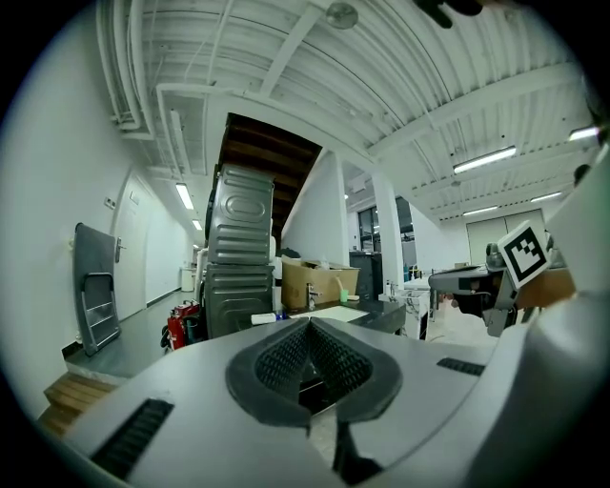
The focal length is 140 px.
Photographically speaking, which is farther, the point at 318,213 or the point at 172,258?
the point at 172,258

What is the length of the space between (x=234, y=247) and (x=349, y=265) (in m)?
1.193

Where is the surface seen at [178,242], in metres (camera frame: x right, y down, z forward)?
(-3.838, -0.104, 3.468)

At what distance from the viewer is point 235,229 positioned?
1047 millimetres

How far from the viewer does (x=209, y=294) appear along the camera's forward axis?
884 mm

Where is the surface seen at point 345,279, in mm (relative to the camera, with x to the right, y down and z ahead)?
(334, 295, 1213)

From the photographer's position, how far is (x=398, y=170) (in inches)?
92.23

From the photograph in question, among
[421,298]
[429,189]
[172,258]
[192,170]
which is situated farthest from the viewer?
[172,258]

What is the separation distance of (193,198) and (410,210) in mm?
6705

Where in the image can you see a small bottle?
(259,319)

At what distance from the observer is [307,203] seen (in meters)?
2.279

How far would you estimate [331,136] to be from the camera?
149.9cm

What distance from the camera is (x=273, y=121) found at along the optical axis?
126.8 cm

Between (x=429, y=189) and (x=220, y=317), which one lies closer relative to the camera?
(x=220, y=317)

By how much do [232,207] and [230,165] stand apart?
395mm

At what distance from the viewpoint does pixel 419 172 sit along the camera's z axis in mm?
2340

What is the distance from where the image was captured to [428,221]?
439.4 cm

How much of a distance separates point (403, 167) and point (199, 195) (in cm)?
430.2
